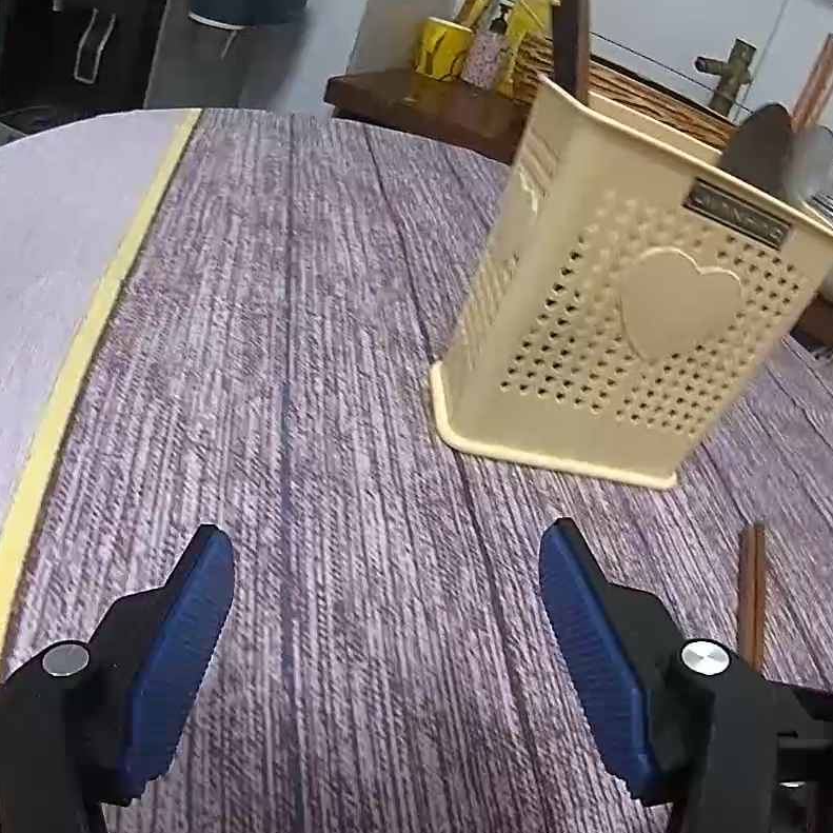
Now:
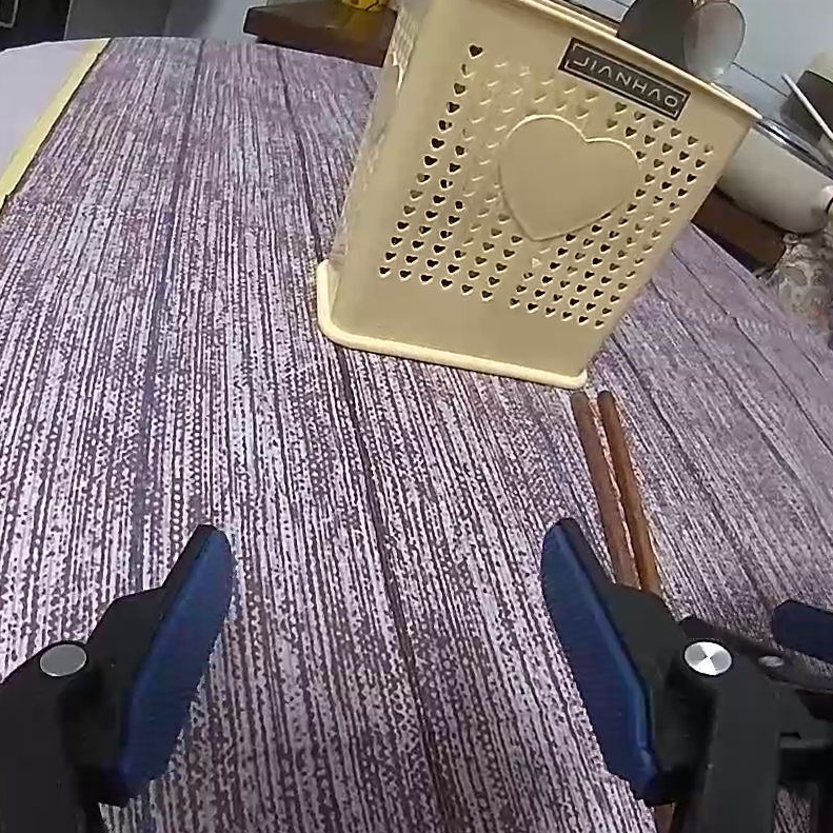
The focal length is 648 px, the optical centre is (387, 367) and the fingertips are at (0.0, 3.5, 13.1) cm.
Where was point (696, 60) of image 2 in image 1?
[790, 181]
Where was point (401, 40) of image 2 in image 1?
[531, 166]
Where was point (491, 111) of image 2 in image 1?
[617, 243]
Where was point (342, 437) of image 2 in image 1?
[466, 543]
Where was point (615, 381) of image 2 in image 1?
[699, 480]
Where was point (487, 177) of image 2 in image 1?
[607, 303]
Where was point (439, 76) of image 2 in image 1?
[574, 211]
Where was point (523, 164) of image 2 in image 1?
[642, 293]
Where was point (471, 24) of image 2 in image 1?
[606, 163]
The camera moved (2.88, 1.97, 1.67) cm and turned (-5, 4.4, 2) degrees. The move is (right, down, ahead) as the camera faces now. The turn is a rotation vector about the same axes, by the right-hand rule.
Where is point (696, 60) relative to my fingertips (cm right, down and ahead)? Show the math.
Match in image 1: (790, 181)
Lens distortion: too large to triangulate
Estimated depth: about 23.3 cm
Right of the camera: about 13.3 cm
Down from the camera: about -13.2 cm
From the fingertips = (right, down, depth) - fingertips = (13.3, -13.2, 23.3) - (0.0, 3.5, 13.1) = (13.3, -16.7, 10.2) cm
If I closed now, would that point be between the fingertips? no
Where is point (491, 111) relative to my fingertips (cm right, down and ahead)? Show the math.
Match in image 1: (617, 243)
Lens distortion: too large to triangulate
Estimated depth: about 20.0 cm
Right of the camera: about 3.4 cm
Down from the camera: about -8.5 cm
From the fingertips = (right, down, depth) - fingertips = (3.4, -8.5, 20.0) - (0.0, 3.5, 13.1) = (3.4, -12.0, 6.9) cm
If I closed now, would that point be between the fingertips? no
